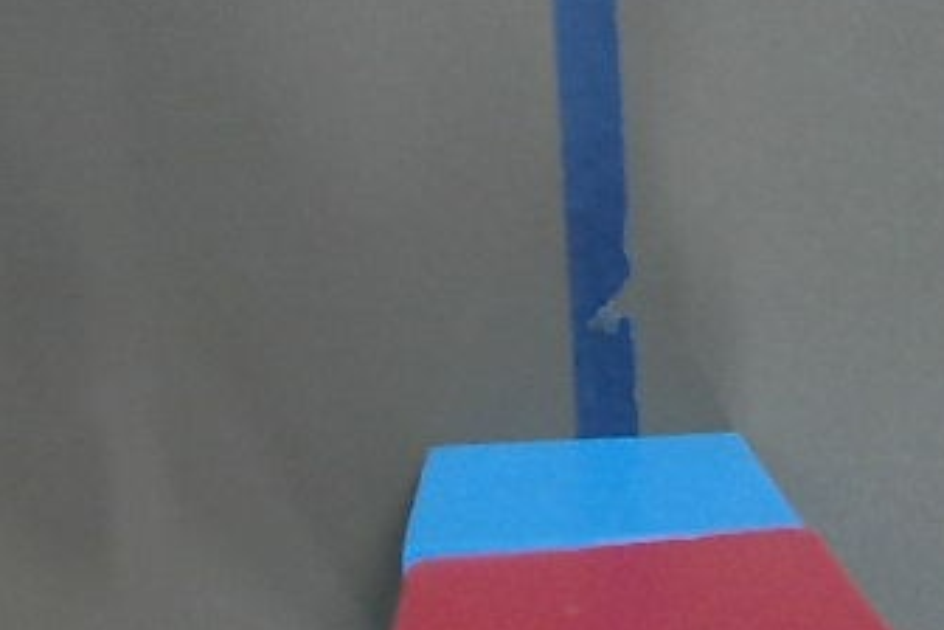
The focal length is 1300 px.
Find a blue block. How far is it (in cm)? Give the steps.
Pixel: (493, 510)
Edge pixels: (413, 509), (762, 471)
Span in pixels = sqrt((762 - 413)**2 + (509 - 471)**2) = 351 px
Physical span ~ 4.9 cm
Distance from the camera = focal length * physical span / span in pixels = 1300 * 4.9 / 351 = 18.1 cm
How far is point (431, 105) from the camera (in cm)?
20.3
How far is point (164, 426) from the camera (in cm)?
20.6
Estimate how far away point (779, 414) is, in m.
0.208
